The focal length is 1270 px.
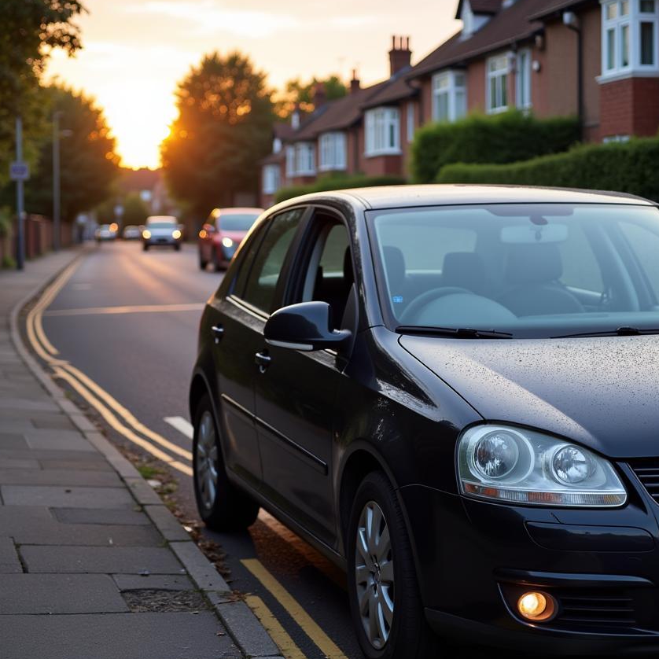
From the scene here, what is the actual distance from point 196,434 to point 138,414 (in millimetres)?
4455

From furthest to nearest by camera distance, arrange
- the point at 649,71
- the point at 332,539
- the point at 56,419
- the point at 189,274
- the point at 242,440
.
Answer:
the point at 189,274, the point at 649,71, the point at 56,419, the point at 242,440, the point at 332,539

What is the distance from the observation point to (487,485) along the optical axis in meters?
3.81

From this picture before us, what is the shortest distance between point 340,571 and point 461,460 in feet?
7.69

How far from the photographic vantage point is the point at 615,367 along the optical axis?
4227mm

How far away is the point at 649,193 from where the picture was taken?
838 inches

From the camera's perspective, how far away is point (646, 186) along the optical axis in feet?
69.5

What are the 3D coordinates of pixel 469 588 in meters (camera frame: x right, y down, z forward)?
(0.43, 0.79, 3.86)

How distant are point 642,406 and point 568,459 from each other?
12.4 inches

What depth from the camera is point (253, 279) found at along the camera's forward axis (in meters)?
6.43

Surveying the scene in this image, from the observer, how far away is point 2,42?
20.5m

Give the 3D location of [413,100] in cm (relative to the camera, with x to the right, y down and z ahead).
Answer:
(341, -933, 5198)

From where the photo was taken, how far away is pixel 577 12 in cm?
3292

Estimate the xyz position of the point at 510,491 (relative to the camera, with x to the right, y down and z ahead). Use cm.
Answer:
(54, 48, 377)

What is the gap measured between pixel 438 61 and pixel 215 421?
41.1m

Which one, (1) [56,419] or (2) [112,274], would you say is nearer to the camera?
(1) [56,419]

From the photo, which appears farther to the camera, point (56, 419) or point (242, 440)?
point (56, 419)

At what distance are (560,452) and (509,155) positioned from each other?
30680 millimetres

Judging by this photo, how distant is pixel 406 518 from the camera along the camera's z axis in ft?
13.4

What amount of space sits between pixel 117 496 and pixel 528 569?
434cm

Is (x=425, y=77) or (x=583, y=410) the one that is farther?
(x=425, y=77)

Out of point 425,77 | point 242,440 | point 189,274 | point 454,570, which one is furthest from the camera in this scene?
point 425,77

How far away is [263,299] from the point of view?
6113 millimetres
